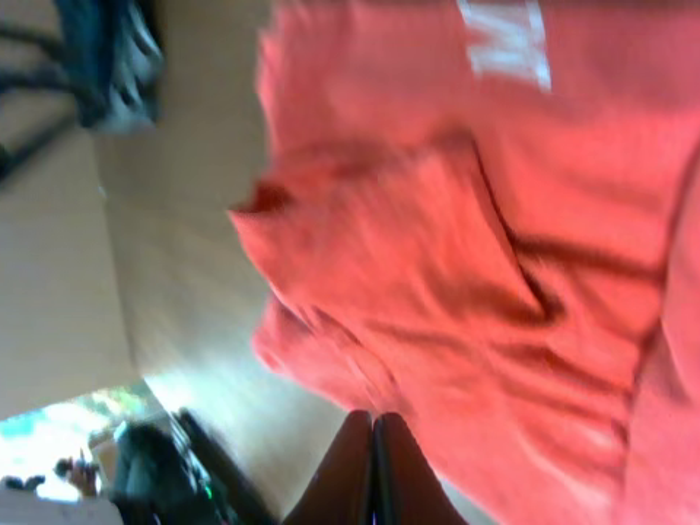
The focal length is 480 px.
What's the spacing between the jaw tips and the red cloth near 463,213 (mm)? 137 millimeters.
